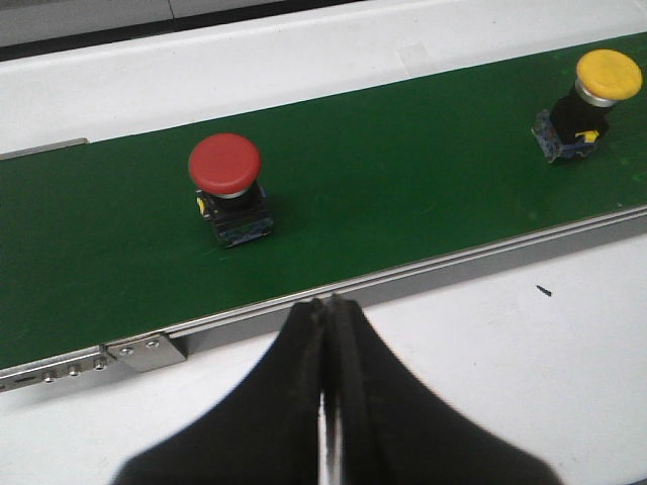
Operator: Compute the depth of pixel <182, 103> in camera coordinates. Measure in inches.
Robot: 18.1
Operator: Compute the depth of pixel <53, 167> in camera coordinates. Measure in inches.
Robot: 13.5
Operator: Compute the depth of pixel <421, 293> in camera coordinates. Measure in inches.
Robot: 15.1
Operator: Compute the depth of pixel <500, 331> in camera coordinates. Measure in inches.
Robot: 14.5
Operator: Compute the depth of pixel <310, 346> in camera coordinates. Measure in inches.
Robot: 3.8
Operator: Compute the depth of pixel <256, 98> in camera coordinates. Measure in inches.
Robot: 18.3
